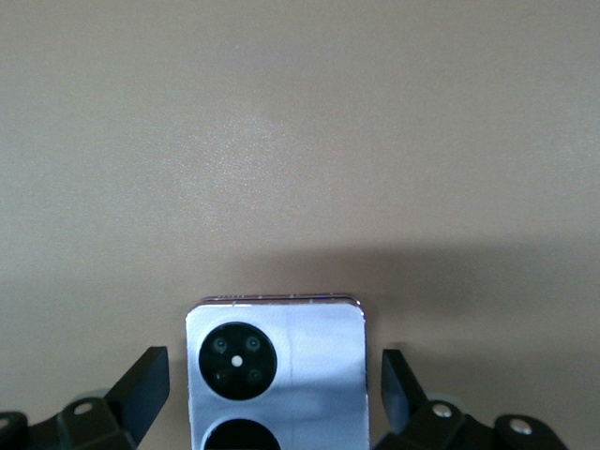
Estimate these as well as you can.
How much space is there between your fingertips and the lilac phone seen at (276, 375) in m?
0.017 metres.
